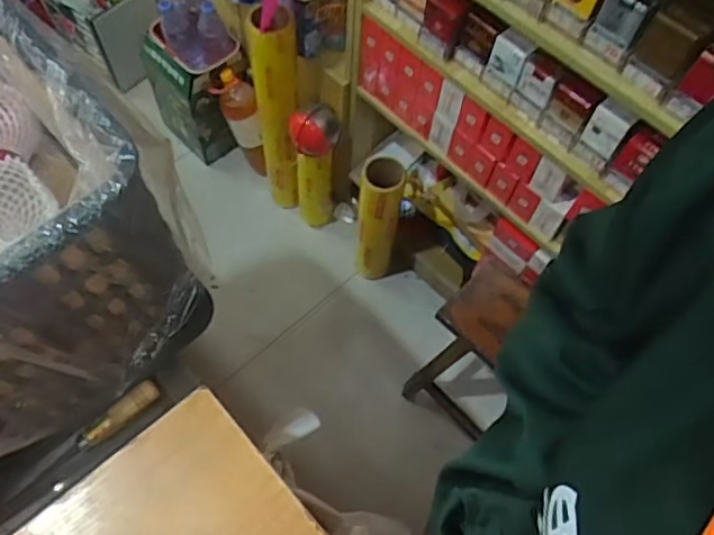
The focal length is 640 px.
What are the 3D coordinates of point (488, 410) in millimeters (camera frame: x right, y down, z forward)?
(309, 337, 1510)

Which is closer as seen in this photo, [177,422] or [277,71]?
[177,422]

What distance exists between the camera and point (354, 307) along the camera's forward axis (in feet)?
5.10

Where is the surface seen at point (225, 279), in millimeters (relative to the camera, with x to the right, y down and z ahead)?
(-332, 30, 1598)

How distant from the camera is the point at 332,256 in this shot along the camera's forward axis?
1.71m

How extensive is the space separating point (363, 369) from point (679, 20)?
0.98 metres

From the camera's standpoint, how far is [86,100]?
0.48 metres

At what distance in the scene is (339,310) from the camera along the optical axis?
1.54m

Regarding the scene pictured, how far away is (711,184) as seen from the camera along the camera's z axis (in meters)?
0.27

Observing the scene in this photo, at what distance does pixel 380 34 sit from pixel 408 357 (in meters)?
0.74

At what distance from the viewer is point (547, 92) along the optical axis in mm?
952

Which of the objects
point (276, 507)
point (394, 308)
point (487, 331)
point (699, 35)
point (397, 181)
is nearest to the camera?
point (276, 507)

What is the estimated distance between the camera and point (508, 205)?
3.785 ft

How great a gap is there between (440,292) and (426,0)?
0.77 meters

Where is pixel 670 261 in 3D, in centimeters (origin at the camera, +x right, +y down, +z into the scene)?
(13.9, -0.3, 28.6)

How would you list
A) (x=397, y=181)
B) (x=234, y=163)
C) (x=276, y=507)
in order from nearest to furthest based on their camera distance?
(x=276, y=507) → (x=397, y=181) → (x=234, y=163)

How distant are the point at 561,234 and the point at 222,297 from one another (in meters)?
0.86

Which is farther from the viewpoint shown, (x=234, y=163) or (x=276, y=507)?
(x=234, y=163)

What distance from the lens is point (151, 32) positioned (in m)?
1.45

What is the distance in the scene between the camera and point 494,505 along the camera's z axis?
1.307ft

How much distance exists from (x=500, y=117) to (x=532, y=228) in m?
0.23

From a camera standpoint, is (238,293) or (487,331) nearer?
(487,331)

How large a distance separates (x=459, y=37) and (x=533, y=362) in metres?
0.73
